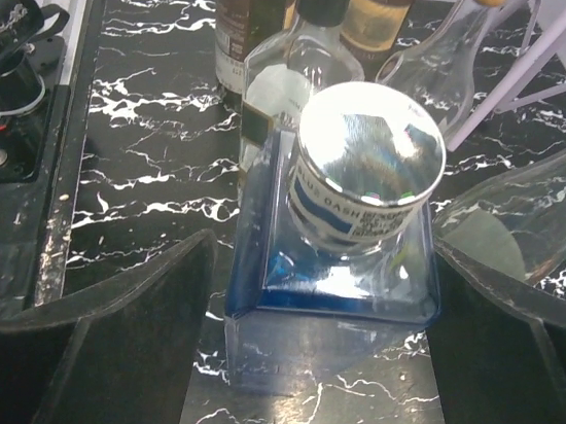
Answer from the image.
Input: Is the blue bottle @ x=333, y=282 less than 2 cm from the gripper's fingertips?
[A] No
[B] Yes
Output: A
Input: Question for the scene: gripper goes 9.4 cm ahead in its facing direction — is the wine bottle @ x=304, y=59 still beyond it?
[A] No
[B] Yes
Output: B
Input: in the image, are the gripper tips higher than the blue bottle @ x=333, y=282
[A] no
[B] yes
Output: B
